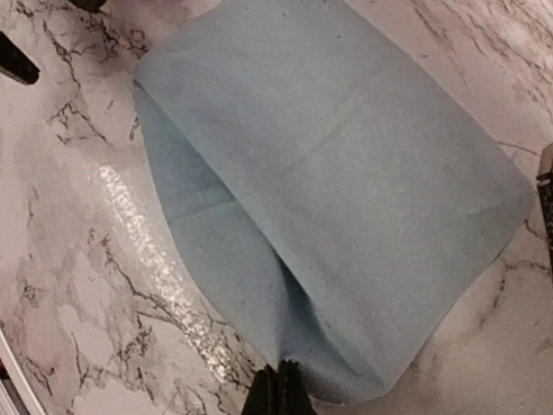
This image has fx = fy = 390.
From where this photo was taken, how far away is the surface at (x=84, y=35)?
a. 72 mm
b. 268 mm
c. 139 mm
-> c
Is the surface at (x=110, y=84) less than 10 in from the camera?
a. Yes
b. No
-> a
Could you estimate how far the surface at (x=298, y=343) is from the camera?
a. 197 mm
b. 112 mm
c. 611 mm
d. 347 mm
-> b
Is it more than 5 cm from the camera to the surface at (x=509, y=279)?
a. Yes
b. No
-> a
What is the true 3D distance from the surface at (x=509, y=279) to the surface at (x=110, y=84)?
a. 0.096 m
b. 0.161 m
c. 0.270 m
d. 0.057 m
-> b
